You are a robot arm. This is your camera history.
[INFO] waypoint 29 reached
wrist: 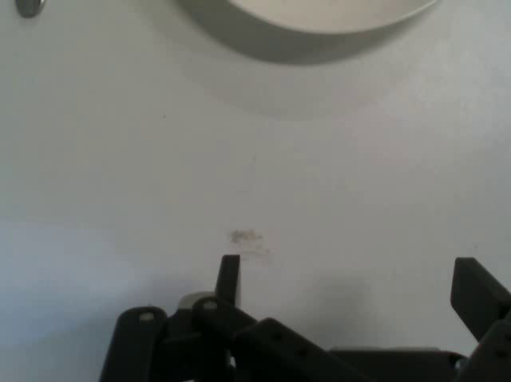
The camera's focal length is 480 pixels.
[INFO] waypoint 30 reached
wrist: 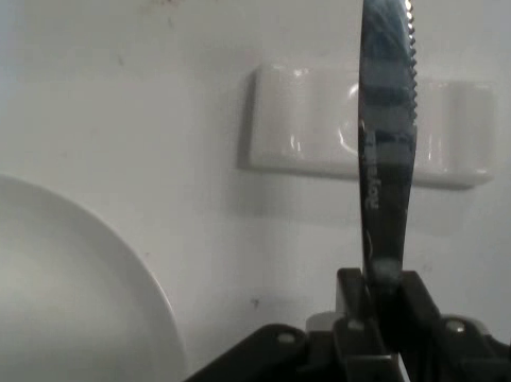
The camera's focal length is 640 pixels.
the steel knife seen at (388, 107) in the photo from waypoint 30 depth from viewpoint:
0.16 m
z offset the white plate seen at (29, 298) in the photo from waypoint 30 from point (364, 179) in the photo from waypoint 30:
0.11 m
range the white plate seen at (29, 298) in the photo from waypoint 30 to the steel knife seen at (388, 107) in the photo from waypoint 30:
0.18 m
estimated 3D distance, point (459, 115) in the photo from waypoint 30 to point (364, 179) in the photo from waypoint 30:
0.13 m
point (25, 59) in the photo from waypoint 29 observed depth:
0.27 m
